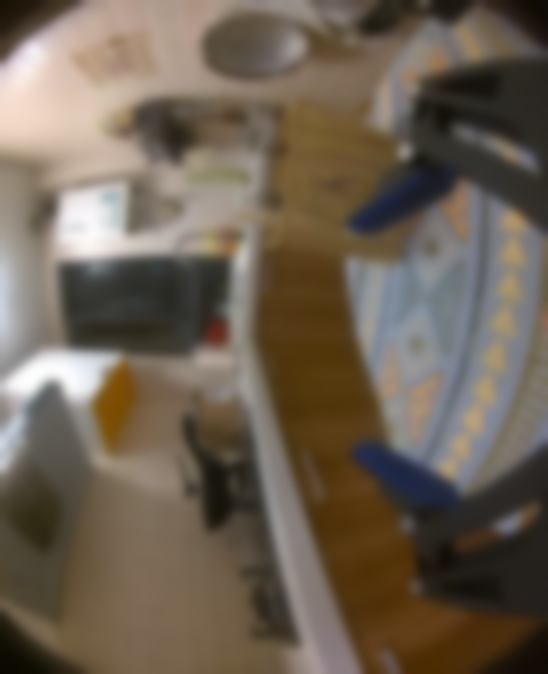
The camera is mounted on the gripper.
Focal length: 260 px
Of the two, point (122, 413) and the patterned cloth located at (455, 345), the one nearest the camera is the patterned cloth located at (455, 345).
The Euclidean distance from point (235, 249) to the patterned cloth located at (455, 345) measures 144.5 cm.
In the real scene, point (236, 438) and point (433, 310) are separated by 113.2 cm, point to point.
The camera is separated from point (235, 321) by 147.5 cm.
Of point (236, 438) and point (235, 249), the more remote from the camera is point (235, 249).
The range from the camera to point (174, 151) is 93.9 cm.
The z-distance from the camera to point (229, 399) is 121.3 cm.
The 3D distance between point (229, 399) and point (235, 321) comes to 47.0 cm.
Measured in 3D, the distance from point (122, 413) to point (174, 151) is 143.3 cm.
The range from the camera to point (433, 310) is 22.3 cm.
